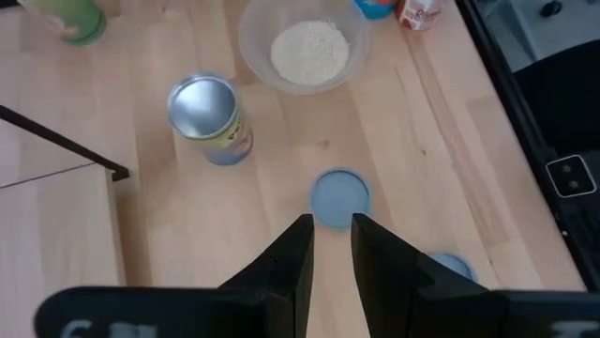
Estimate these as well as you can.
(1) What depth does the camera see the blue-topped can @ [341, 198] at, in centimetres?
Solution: The estimated depth of the blue-topped can @ [341, 198] from the camera is 30.9 centimetres.
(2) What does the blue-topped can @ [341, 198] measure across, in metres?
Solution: The blue-topped can @ [341, 198] is roughly 0.061 metres across.
